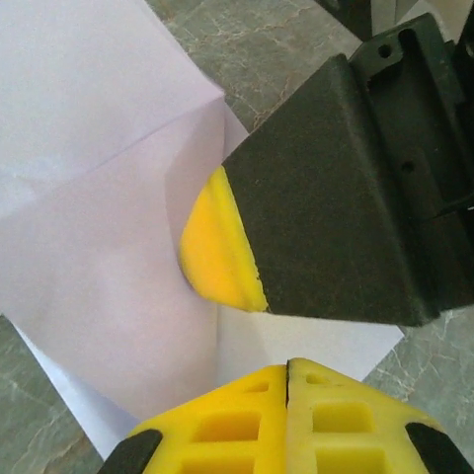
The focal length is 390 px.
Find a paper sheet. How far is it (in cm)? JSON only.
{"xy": [104, 128], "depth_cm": 12.9}
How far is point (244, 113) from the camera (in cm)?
15.5
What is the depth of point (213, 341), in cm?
11.5
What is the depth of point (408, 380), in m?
0.134
